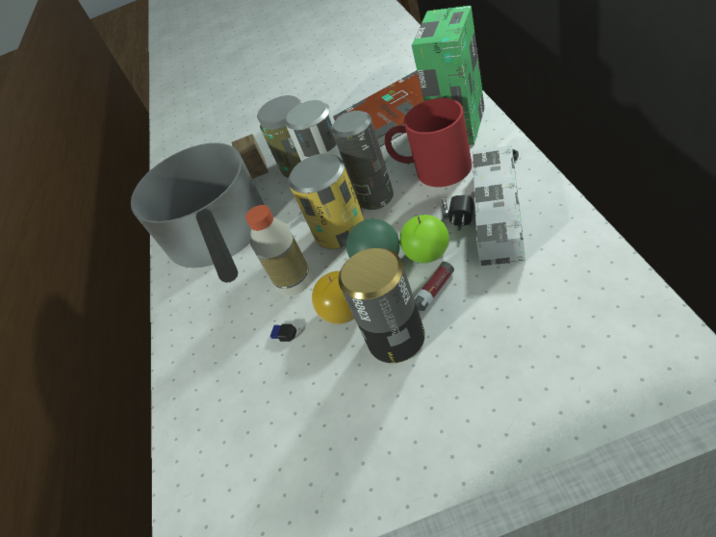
Q: How far away from the viewer does the can near <363, 159> sit?
A: 736 millimeters
Q: How much deeper does the pot near <191, 191> sit in the image than the point at <310, 307>?
A: 199 millimeters
Q: Need to know the nearer one: the point at <161, 186> or the charger near <461, 211>.
A: The charger near <461, 211>
Q: How far does the camera sit from the point at <392, 130>?
A: 785 millimeters
Q: Camera-to-mug near <437, 148> range?
A: 749 millimeters
Q: Can you measure the charger near <461, 211> to the mug near <437, 148>?
A: 95 millimeters
